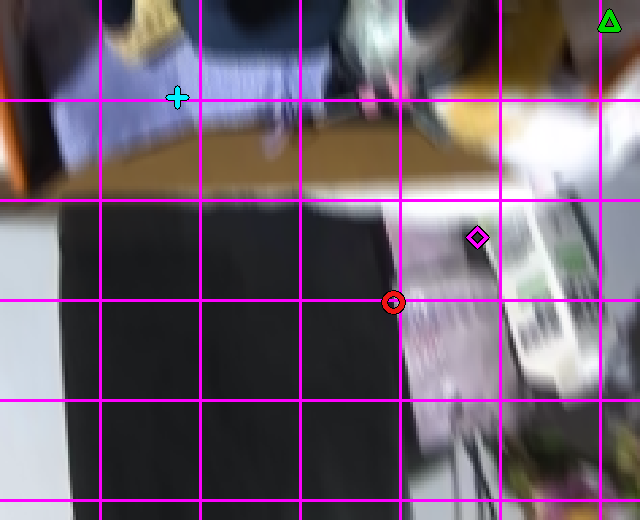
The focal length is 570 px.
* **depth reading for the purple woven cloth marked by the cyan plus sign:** 26.2 cm
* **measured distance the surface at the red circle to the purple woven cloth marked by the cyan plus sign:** 28.2 cm
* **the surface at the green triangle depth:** 20.9 cm
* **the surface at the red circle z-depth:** 48.3 cm
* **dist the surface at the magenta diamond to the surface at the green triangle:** 37.2 cm
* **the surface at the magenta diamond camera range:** 57.1 cm
